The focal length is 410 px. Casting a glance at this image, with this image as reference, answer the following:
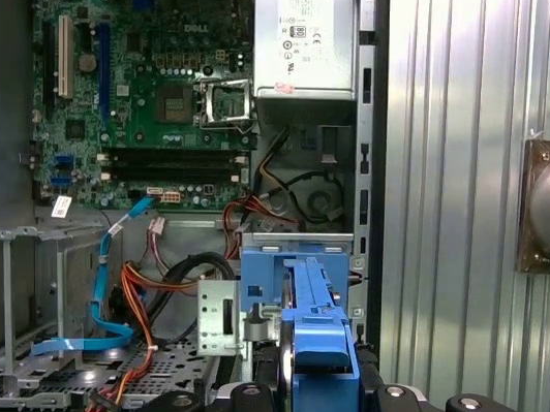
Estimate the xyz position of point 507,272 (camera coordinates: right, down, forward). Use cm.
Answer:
(27.9, 7.9, 48.1)

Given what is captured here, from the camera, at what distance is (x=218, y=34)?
1.492 feet

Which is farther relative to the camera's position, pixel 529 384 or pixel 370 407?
pixel 529 384

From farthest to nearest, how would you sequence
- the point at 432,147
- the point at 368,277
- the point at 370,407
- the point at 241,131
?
the point at 432,147, the point at 241,131, the point at 368,277, the point at 370,407

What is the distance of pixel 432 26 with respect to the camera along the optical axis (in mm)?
475

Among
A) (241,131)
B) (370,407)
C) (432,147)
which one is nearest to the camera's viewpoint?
(370,407)

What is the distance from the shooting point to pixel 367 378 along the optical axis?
125 millimetres

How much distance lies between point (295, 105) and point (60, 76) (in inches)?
10.72

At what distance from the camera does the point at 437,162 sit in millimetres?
480

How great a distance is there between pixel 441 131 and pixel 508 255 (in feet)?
0.554

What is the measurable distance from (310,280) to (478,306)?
36.8cm

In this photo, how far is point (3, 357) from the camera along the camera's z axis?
35.6cm

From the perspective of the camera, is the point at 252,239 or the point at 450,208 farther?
the point at 450,208

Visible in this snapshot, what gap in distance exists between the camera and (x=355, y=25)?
315 millimetres

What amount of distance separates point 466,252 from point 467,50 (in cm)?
23.9

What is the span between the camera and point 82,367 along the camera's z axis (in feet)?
1.200

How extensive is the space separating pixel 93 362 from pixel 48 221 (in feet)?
0.576

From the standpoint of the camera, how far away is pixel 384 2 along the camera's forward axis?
0.999ft

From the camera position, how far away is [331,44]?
1.040ft

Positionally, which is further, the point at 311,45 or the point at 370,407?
the point at 311,45

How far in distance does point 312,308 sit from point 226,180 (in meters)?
0.311

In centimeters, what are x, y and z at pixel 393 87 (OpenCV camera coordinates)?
(13.8, -13.8, 47.5)

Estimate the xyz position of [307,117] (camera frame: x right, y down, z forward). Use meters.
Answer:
(0.031, -0.085, 0.391)
